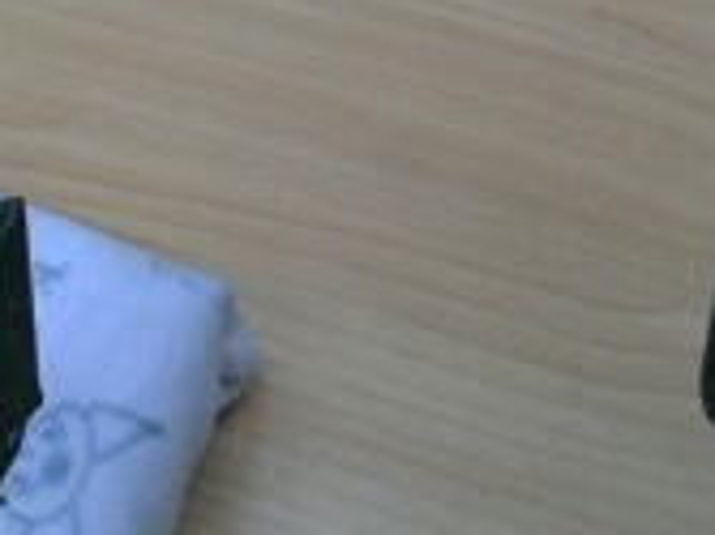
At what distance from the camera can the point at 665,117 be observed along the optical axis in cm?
23.6

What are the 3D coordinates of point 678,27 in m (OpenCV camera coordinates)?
(0.087, -0.066, 0.257)

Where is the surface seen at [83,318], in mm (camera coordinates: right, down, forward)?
(-50, 9, 168)

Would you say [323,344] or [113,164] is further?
[113,164]

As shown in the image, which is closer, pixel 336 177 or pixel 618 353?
pixel 618 353

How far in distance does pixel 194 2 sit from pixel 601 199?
0.130 m

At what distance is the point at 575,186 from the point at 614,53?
5.0cm

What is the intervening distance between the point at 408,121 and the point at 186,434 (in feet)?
0.363

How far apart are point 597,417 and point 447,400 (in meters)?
0.029

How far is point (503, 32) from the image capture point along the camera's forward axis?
256 mm

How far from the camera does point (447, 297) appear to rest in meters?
0.205

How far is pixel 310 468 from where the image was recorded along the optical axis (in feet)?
0.597

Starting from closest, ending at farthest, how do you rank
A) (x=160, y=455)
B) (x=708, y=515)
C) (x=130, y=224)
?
(x=160, y=455) → (x=708, y=515) → (x=130, y=224)

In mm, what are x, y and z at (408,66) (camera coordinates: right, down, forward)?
(14, -54, 249)

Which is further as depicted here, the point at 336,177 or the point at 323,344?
the point at 336,177

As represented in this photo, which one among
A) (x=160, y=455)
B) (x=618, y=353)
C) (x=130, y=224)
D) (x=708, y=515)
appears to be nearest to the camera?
(x=160, y=455)

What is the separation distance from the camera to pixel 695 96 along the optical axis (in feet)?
0.790

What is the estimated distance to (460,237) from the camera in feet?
0.703

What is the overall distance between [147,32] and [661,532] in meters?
0.182

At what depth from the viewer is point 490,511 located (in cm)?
17.7

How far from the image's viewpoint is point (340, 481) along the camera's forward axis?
0.180 metres

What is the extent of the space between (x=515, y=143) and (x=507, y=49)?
1.39 inches

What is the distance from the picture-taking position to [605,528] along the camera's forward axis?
17.6 centimetres
